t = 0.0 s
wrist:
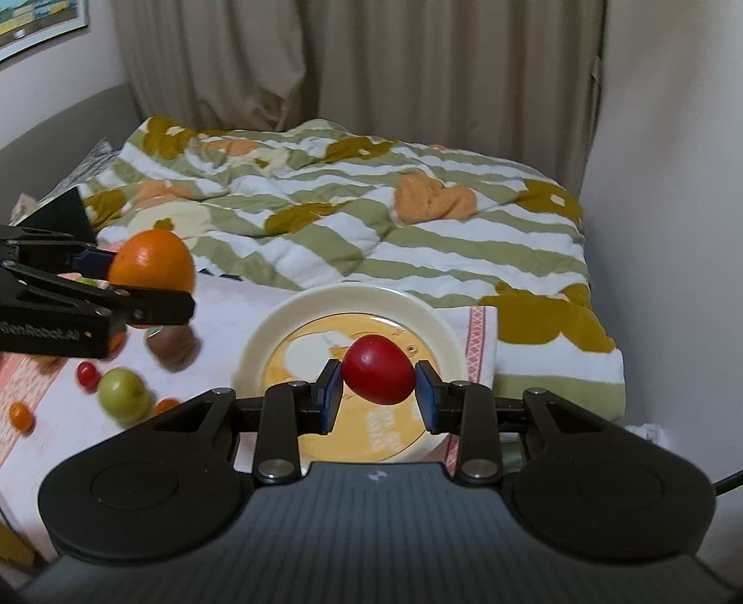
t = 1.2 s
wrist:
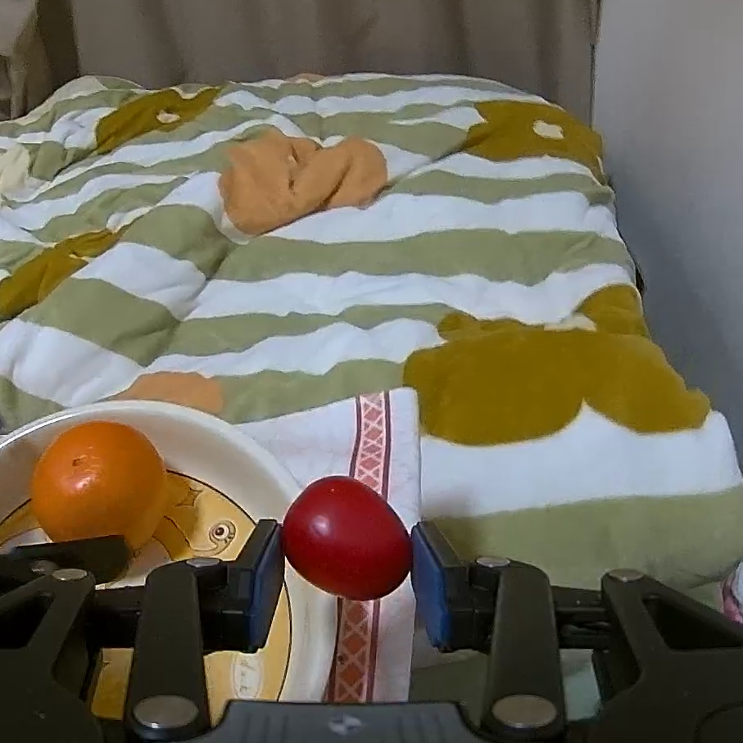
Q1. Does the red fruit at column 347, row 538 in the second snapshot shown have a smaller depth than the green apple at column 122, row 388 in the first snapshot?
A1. yes

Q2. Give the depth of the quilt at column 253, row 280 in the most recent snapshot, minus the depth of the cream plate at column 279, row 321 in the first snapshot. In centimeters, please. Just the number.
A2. 35.4

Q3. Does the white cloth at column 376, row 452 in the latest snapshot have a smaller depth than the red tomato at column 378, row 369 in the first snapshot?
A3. no

